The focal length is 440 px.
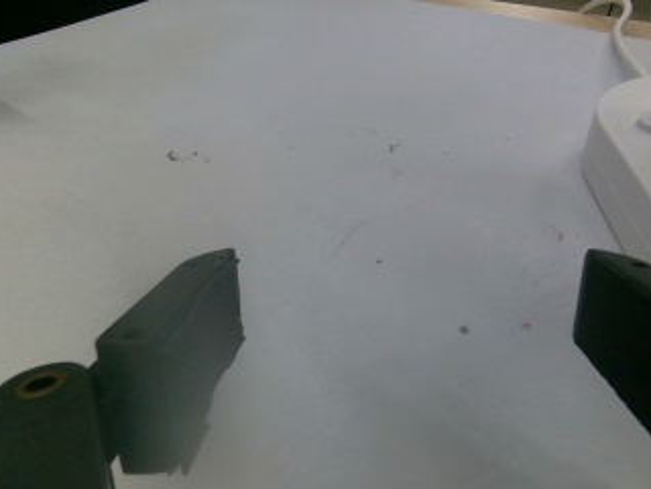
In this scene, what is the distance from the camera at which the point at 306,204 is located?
21.9 centimetres

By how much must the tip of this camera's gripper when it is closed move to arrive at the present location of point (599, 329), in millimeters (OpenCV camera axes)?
(35, 11, -27)

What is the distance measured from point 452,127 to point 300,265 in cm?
13.2

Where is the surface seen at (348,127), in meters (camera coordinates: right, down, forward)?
(0.015, -0.071, 0.269)

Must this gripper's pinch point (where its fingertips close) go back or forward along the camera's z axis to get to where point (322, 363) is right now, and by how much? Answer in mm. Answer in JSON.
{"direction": "forward", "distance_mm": 41}

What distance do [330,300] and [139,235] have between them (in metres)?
0.11

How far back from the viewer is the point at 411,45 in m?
0.35

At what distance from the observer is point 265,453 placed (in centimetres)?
13.3

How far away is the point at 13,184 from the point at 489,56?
32.3 cm

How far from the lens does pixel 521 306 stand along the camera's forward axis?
0.15 meters

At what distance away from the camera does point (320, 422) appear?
5.39 inches

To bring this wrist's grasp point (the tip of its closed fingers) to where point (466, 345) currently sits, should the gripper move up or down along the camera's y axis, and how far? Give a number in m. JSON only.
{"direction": "down", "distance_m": 0.028}

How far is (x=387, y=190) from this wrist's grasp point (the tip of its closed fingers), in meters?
0.11

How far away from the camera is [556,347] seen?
0.462ft

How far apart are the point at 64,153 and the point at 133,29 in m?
0.25

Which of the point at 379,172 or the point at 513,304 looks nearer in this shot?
the point at 513,304

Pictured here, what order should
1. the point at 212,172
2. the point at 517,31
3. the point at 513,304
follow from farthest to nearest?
the point at 517,31
the point at 212,172
the point at 513,304

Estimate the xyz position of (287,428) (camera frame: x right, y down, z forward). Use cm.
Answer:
(-1.1, 5.7, 13.7)

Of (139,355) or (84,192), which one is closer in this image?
(139,355)

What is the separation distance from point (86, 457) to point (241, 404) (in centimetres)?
9.9

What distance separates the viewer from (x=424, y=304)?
0.535ft

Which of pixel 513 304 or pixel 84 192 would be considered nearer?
pixel 513 304

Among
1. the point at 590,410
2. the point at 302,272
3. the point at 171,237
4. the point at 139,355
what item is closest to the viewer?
the point at 139,355

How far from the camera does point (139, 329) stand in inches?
2.74

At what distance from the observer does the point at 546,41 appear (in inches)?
12.81

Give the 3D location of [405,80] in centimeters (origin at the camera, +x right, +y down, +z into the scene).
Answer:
(5.7, -11.5, 30.6)
